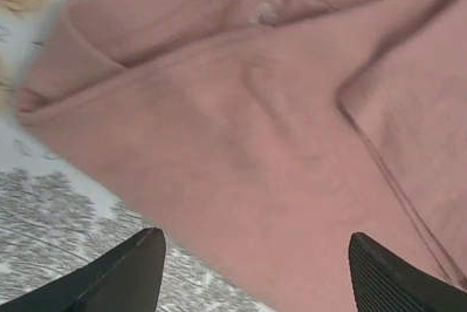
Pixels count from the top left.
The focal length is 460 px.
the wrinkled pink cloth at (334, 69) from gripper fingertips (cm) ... 10.9
